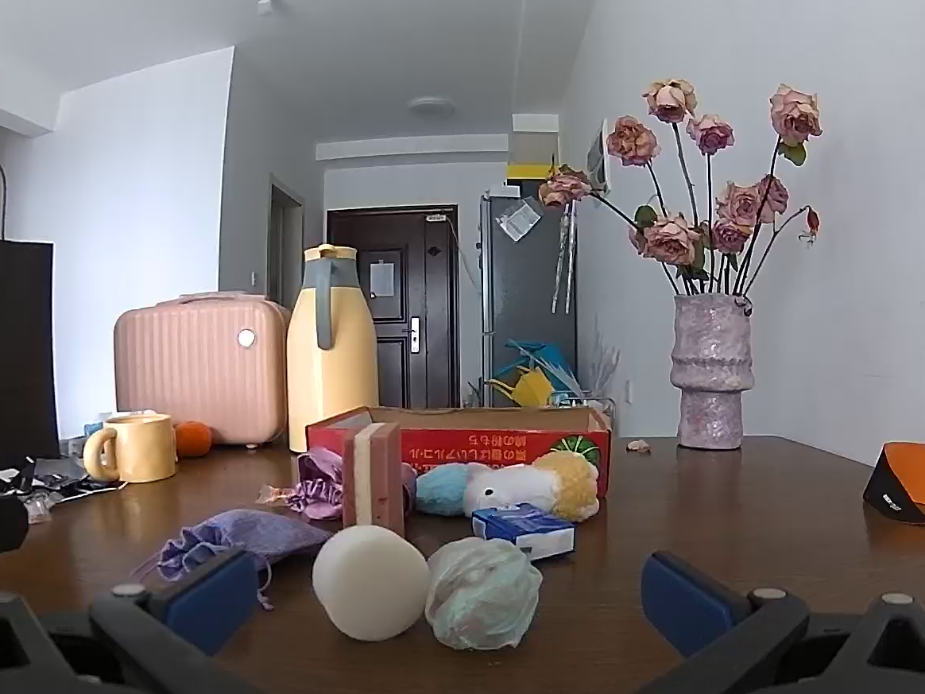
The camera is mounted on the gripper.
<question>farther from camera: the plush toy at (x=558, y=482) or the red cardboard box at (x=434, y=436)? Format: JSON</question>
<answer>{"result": "red cardboard box"}</answer>
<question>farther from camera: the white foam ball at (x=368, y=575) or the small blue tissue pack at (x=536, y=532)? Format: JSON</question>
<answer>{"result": "small blue tissue pack"}</answer>
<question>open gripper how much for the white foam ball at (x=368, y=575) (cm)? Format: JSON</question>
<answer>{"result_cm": 6.3}</answer>
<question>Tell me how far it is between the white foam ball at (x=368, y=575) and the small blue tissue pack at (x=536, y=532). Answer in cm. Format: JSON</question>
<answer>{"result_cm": 15.8}</answer>
